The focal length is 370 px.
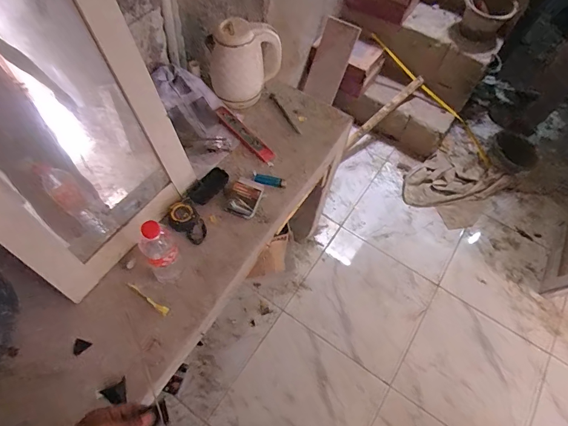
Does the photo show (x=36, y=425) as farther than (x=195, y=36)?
No

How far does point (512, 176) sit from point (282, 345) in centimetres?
141.5

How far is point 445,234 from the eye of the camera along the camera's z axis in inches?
69.84

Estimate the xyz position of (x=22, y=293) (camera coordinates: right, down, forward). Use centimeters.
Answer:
(-49.6, 15.3, 68.6)

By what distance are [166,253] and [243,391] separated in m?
0.873

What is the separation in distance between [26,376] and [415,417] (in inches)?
48.97

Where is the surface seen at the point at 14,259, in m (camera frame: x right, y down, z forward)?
(-0.493, 0.084, 0.660)

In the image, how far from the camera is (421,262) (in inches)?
66.51

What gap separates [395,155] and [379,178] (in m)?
0.191

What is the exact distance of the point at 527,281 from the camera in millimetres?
1669

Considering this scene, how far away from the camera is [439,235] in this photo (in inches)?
69.66

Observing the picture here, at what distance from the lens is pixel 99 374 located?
703mm

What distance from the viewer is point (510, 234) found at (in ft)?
5.944

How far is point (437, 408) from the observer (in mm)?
1367

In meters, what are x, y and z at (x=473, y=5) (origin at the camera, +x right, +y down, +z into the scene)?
(0.890, -0.975, 1.801)

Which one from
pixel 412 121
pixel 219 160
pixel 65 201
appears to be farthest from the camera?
pixel 412 121

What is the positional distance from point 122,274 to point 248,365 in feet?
2.536

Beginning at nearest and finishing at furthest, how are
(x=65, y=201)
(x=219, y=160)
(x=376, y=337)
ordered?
(x=65, y=201)
(x=219, y=160)
(x=376, y=337)

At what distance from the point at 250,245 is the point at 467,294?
119.5 centimetres

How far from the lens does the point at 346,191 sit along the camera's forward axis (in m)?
1.851

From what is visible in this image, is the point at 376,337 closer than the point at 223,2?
No

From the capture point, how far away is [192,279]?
2.610 feet

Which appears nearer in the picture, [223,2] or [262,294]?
[223,2]
